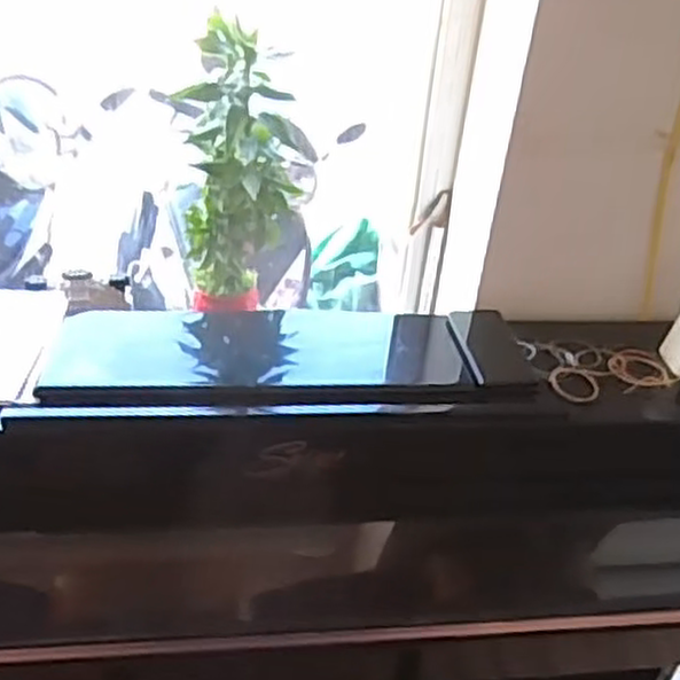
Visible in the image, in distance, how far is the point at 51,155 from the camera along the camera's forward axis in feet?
6.79

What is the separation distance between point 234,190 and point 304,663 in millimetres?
942

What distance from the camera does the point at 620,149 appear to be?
1095mm

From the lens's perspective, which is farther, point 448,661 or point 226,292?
point 448,661

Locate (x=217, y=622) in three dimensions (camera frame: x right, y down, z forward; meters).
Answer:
(-0.267, 0.615, 1.807)

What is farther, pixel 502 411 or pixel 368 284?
pixel 368 284

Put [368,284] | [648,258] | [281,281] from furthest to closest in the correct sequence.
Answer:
[368,284]
[281,281]
[648,258]

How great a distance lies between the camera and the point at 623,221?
114.6 centimetres

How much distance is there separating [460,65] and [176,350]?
1.944 feet

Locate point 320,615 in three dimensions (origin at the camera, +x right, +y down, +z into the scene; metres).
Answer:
(-0.046, 0.648, 1.944)

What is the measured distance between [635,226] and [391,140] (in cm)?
151.3

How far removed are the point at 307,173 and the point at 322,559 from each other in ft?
3.35

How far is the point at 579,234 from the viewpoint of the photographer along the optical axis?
114.3 cm

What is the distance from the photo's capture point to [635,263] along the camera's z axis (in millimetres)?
1183

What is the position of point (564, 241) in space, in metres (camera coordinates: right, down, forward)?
(0.305, -0.133, 1.141)

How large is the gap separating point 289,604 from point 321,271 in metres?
1.04

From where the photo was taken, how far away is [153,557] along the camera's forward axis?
1.76 meters

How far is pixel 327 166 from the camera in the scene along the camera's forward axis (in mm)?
2652

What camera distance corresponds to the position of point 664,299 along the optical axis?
120.4 cm

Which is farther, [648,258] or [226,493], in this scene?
[226,493]

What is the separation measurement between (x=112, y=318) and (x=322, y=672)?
2.712 feet

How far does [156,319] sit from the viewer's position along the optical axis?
4.195ft

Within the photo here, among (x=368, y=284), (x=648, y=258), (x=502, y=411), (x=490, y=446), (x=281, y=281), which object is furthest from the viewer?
(x=368, y=284)
